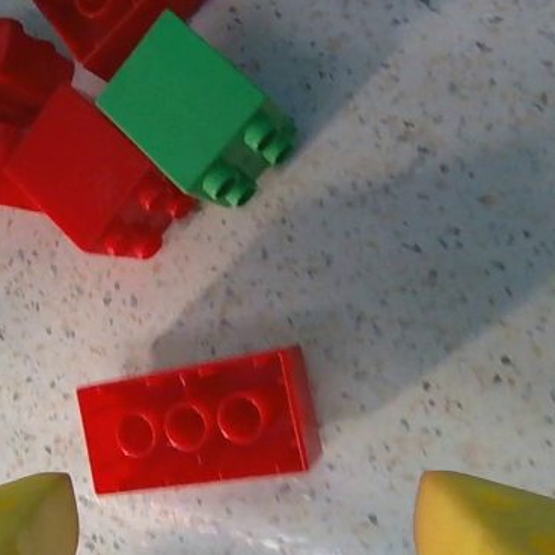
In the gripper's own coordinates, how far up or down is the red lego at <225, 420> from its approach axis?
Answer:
For the arm to point straight at the red lego at <225, 420>, its up/down shift in gripper coordinates is 2.9 cm down.
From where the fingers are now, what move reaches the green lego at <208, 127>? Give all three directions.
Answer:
The move is 0.9 cm left, 4.2 cm up and 8.2 cm forward.
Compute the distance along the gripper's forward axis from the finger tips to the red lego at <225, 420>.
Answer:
Estimated 5.6 cm.
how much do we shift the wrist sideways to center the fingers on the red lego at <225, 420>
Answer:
Just about 0.4 cm left.
